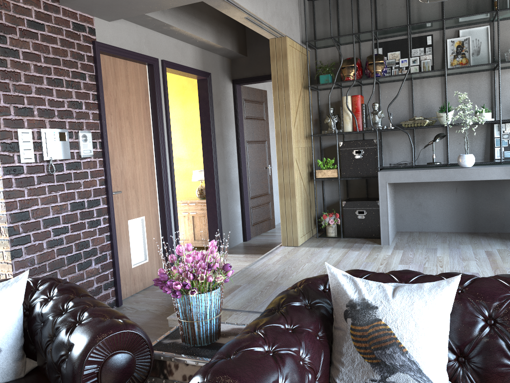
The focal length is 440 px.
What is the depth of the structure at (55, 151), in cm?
367.8
